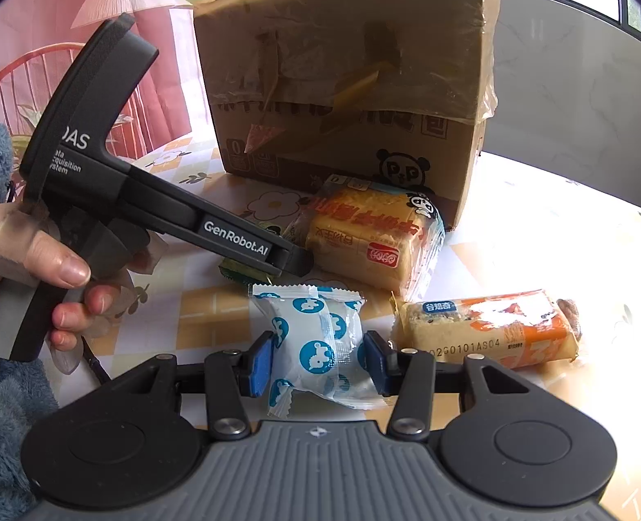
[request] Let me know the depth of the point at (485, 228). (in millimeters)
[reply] I'd estimate 255 millimeters.
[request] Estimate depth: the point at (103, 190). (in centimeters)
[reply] I'd estimate 10 centimeters.
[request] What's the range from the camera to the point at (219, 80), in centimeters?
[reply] Close to 28 centimeters.
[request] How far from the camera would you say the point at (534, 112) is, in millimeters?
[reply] Estimated at 1035 millimeters.
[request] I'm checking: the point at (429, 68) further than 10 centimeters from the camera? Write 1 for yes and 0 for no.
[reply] 1
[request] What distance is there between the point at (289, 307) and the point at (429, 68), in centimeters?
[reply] Close to 18 centimeters.
